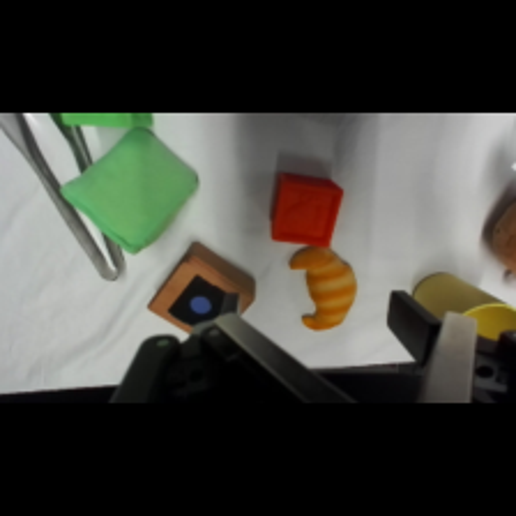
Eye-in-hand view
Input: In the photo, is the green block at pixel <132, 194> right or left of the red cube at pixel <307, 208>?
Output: Left.
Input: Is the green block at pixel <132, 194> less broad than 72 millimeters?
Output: No.
